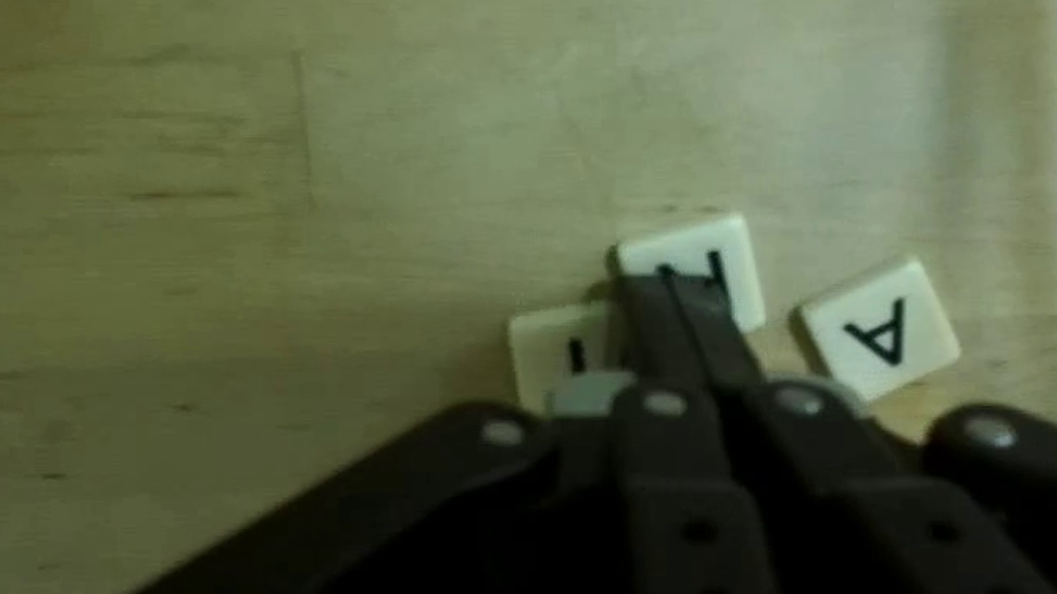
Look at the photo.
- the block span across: 21 millimeters.
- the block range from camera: 176 millimeters.
